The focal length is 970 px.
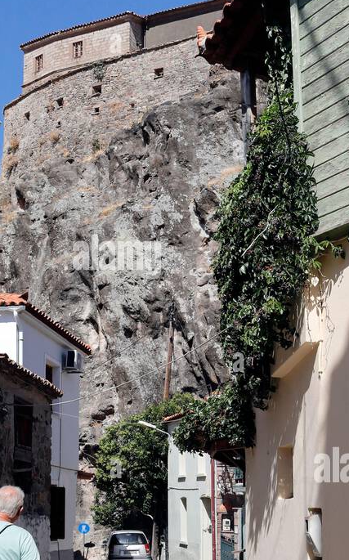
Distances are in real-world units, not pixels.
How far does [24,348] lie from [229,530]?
11.8 metres

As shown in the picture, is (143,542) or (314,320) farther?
(143,542)

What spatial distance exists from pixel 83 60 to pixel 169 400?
24419 mm

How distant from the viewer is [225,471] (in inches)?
1379

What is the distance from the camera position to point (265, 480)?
10.8 meters

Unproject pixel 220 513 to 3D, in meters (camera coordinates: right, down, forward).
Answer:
(1.63, 8.37, 34.72)

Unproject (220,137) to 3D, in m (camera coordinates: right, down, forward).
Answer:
(2.30, -7.18, 49.28)

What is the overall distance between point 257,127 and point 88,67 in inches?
1960

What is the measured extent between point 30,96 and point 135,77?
7.90m

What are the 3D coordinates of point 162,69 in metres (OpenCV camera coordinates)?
(-0.71, -12.06, 55.69)

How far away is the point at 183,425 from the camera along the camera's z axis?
1342cm

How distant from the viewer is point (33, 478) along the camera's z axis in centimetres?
1960

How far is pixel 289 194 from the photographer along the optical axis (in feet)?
29.7

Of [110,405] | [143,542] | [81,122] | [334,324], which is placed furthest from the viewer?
[81,122]

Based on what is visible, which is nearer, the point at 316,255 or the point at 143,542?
the point at 316,255

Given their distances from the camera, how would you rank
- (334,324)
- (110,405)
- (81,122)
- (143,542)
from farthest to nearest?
(81,122), (110,405), (143,542), (334,324)

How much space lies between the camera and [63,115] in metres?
58.3

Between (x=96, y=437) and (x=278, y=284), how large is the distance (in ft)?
133

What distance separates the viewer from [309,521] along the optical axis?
345 inches

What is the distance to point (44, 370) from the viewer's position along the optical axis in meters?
28.5

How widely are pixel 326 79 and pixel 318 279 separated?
5.96 ft

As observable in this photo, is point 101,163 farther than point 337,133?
Yes

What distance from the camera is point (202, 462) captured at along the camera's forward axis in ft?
123
